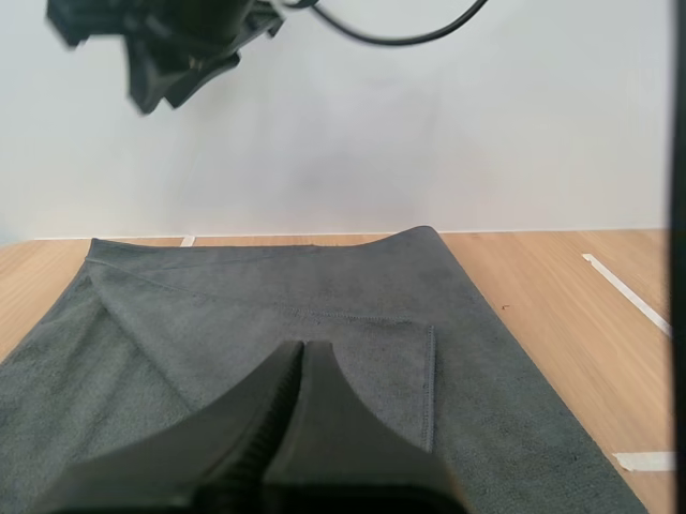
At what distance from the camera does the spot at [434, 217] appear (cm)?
49.5 centimetres.
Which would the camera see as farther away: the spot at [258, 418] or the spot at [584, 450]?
The spot at [584, 450].
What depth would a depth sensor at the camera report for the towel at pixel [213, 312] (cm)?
35.7 centimetres.
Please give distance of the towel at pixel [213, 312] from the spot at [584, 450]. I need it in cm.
28.9 centimetres.
